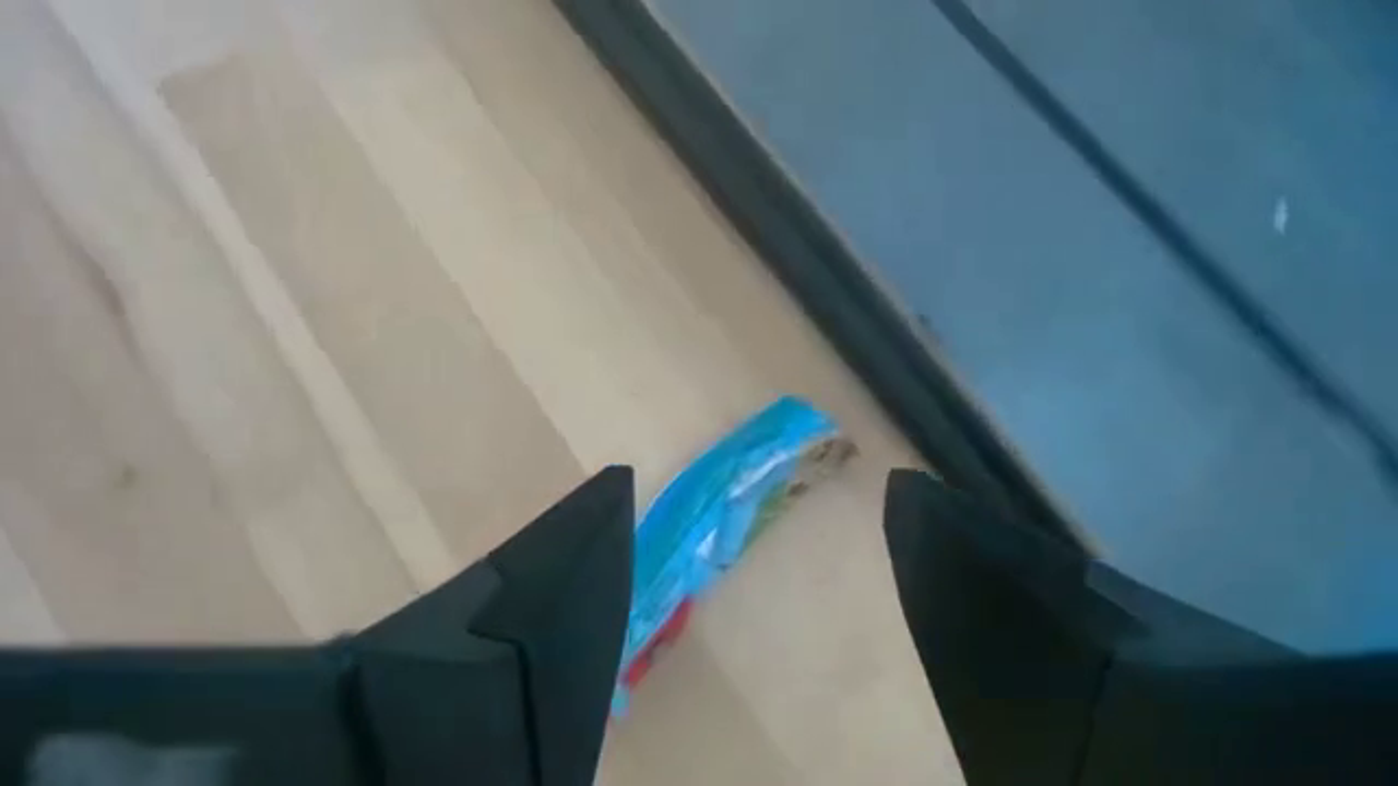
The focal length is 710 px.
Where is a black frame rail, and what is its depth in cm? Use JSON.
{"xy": [874, 350], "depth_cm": 25.1}
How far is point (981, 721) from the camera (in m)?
0.080
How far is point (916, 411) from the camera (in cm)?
24.7
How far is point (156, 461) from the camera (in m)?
0.203
